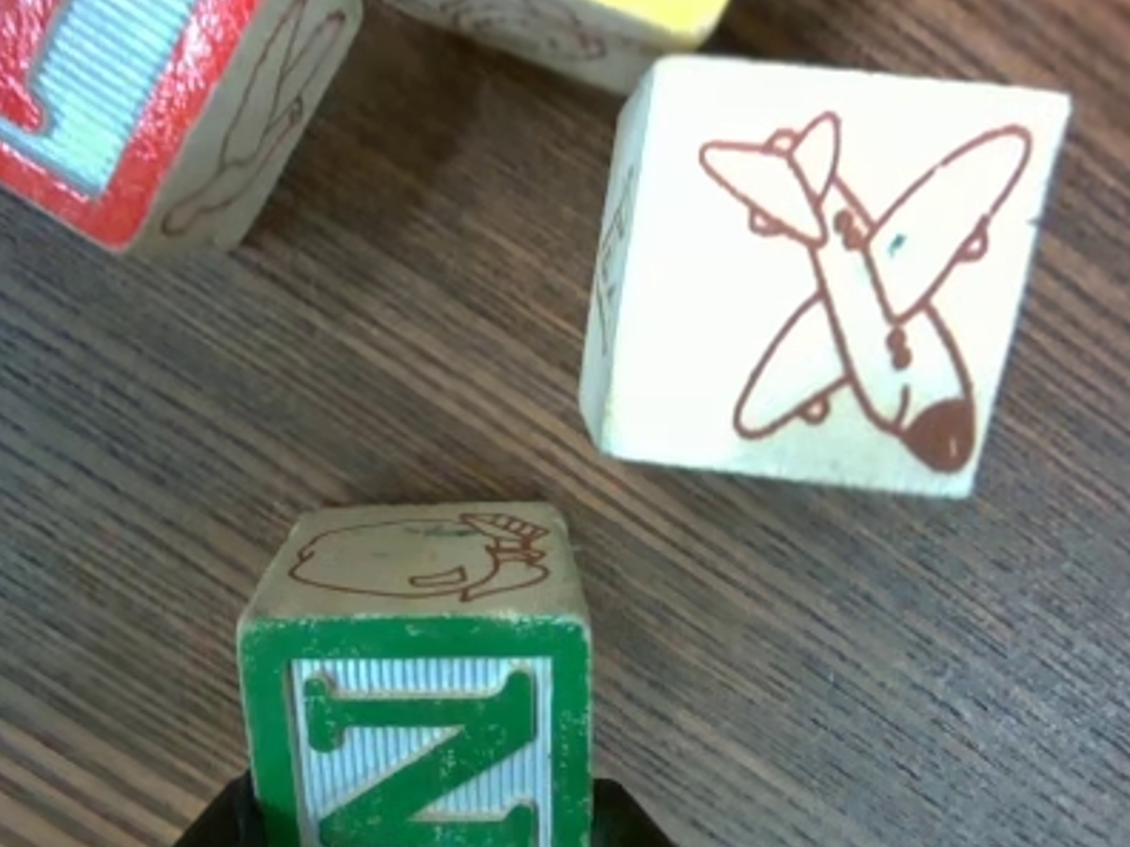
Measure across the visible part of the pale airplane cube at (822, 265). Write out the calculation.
Actual size ≈ 3.0 cm
Edge pixels: (797, 479), (846, 69)
Apparent size = sqrt((846 - 797)^2 + (479 - 69)^2) = 413 px
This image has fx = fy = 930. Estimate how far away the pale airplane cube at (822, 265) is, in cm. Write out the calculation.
Depth = focal length * actual size / apparent size = 930 * 3.0 / 413 = 6.8 cm
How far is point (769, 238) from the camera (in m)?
0.068
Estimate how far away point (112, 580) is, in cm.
11.4
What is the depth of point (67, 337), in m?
0.106
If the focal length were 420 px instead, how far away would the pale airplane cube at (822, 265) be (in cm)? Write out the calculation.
Depth = focal length * actual size / apparent size = 420 * 3.0 / 413 = 3.1 cm
